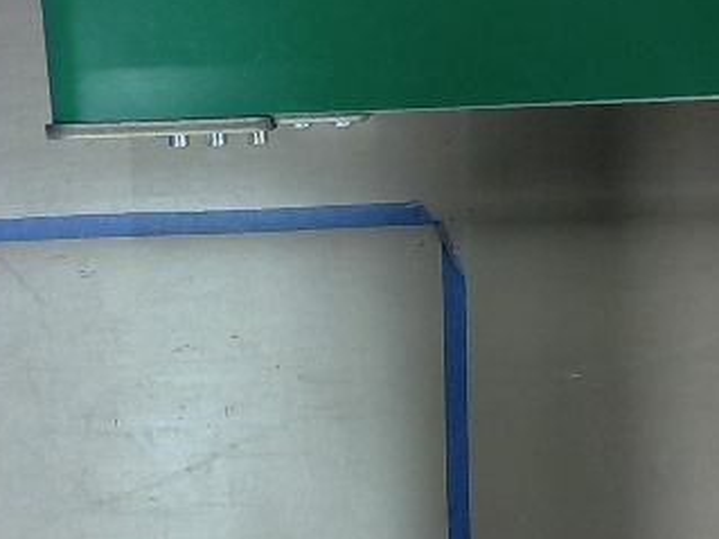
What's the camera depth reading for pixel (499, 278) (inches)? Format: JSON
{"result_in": 17.7}
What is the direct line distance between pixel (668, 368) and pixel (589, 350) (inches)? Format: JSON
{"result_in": 1.4}
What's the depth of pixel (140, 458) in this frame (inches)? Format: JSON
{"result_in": 18.3}
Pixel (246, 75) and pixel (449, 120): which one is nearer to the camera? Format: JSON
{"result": "pixel (246, 75)"}
